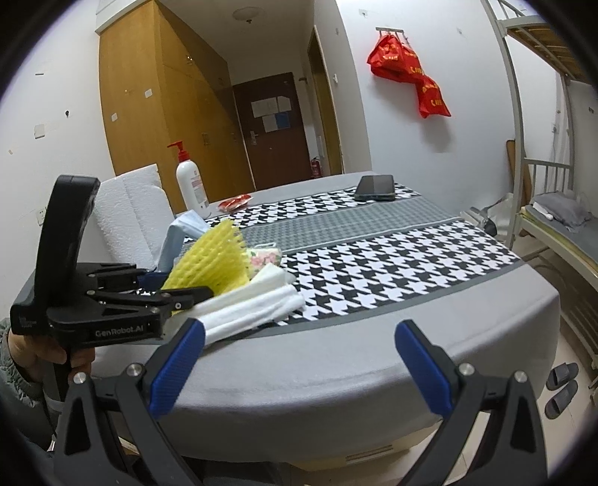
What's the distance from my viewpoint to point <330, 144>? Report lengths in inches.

102.4 inches.

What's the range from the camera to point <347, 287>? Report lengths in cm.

20.3 centimetres.

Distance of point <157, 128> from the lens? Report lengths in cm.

117.6 centimetres.

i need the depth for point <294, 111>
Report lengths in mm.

3286 millimetres.

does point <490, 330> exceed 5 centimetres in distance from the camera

Yes.

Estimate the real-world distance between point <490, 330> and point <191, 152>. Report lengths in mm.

1980 millimetres.

